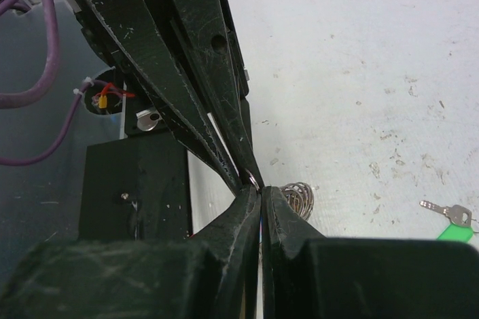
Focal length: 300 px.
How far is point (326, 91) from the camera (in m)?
0.416
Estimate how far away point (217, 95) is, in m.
0.145
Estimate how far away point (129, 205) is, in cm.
35.8
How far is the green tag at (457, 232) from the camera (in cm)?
30.0
